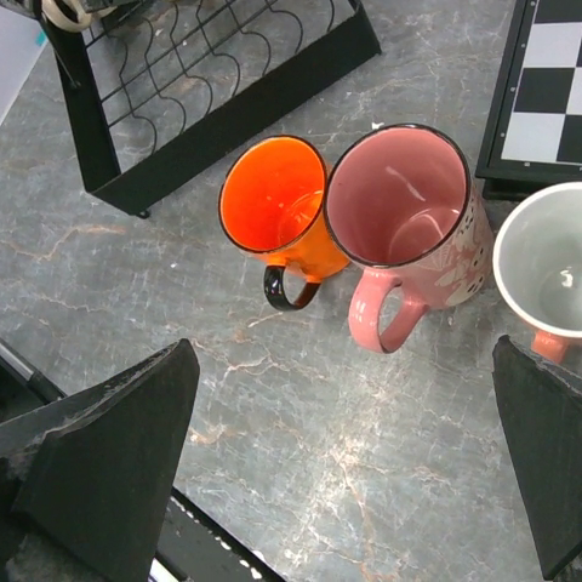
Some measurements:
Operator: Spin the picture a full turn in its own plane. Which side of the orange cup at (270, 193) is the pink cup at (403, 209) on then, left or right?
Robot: right
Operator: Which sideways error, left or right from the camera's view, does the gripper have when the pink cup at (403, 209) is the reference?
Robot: left
